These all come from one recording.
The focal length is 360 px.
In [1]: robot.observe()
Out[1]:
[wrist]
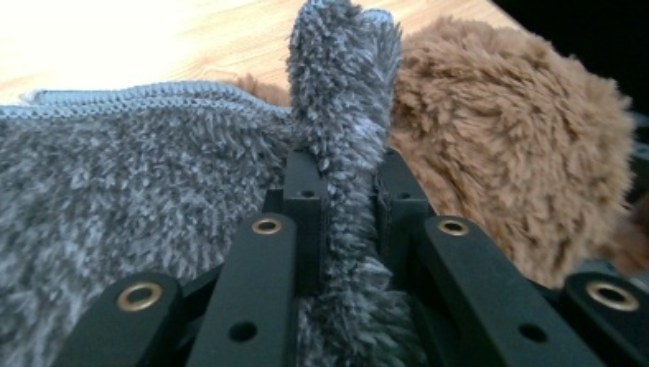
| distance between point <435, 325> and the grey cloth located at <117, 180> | 15 centimetres |
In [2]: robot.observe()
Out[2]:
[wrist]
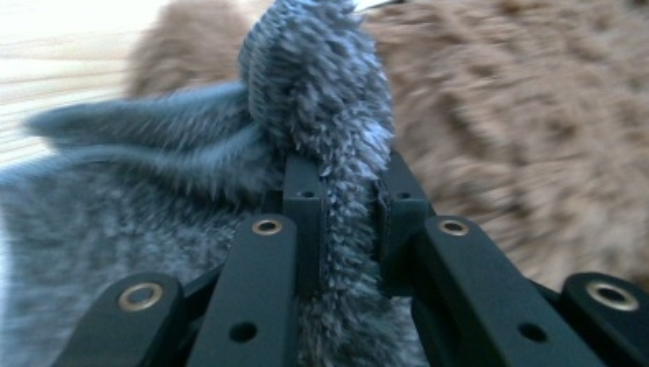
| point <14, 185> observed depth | 11 centimetres |
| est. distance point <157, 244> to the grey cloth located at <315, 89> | 7 centimetres |
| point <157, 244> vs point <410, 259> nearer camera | Point <410, 259> |
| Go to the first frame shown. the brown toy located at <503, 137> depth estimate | 15 centimetres |
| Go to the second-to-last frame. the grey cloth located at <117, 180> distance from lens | 16 centimetres |
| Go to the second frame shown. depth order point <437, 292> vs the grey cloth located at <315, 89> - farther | The grey cloth located at <315, 89> |
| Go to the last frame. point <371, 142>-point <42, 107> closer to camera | Point <371, 142> |
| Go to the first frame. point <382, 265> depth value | 9 centimetres |
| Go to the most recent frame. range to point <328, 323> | 9 centimetres |
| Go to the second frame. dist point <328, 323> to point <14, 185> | 11 centimetres |
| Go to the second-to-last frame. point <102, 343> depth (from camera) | 5 centimetres |
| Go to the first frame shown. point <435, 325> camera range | 7 centimetres |
